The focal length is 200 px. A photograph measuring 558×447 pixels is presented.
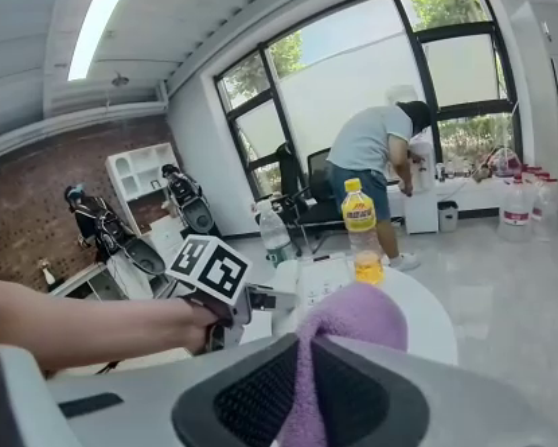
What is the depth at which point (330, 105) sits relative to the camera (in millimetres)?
2220

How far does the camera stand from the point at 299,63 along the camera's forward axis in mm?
2196

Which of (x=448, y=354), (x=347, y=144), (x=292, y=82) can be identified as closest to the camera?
(x=448, y=354)

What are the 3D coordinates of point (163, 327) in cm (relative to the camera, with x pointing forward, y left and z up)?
(21.0, 14.0, -12.0)

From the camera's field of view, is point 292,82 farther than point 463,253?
Yes

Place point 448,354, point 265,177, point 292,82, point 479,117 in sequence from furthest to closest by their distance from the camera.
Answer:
point 265,177
point 292,82
point 479,117
point 448,354

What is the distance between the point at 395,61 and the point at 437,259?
205.9 centimetres

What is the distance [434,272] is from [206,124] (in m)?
3.37

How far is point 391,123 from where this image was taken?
3.435 feet

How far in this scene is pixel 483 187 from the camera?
4.398ft

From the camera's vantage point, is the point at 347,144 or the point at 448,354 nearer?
the point at 448,354

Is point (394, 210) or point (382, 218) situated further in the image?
point (394, 210)

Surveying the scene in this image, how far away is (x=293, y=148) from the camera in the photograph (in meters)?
2.66

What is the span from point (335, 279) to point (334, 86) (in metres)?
2.49

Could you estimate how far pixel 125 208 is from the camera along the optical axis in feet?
8.41

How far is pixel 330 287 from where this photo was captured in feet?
1.25

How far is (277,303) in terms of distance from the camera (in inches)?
12.42

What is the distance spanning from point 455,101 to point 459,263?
5.471 ft

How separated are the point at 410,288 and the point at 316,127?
2482mm

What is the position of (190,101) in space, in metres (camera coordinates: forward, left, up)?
(2.888, 1.433, 1.918)

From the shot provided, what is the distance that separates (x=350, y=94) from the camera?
6.712ft

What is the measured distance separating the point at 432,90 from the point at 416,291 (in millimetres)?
2266

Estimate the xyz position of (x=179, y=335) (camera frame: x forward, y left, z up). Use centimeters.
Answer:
(22.4, 12.8, -13.8)
